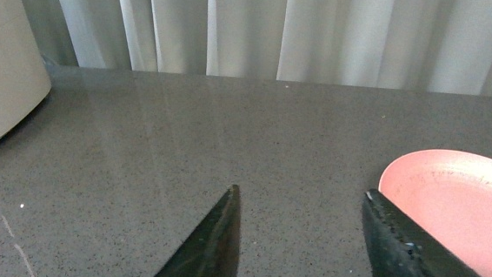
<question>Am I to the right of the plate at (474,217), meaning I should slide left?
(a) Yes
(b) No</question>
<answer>b</answer>
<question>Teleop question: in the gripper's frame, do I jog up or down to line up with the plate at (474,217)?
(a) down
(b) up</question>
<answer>a</answer>
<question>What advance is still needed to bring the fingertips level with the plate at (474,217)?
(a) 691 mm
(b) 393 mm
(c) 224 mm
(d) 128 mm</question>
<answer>c</answer>
